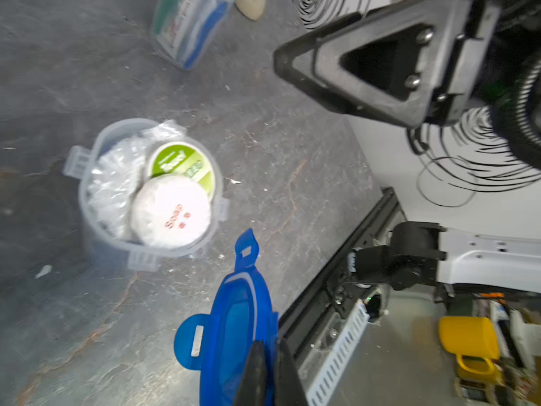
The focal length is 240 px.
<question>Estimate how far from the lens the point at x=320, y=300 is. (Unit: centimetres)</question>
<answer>38.6 cm</answer>
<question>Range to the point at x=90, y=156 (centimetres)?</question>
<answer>12.5 cm</answer>
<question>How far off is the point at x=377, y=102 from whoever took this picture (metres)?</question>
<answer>0.146 m</answer>
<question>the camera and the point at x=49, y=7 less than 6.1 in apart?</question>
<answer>No</answer>
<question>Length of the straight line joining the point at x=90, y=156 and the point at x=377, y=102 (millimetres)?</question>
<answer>162 mm</answer>
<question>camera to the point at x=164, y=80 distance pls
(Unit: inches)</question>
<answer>12.7 in</answer>
